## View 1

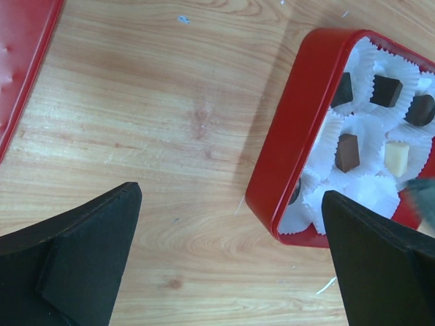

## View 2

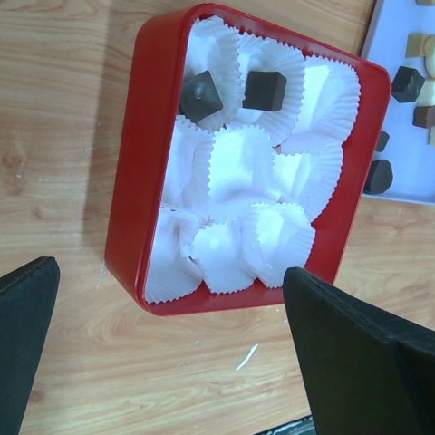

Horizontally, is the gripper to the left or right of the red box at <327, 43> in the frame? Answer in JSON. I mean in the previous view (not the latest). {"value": "left"}
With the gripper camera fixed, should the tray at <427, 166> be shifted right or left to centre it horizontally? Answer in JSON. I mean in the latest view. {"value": "left"}
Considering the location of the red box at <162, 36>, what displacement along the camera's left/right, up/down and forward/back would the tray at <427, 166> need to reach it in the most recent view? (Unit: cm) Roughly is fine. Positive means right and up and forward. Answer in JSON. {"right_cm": -30, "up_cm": 4, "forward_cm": -23}
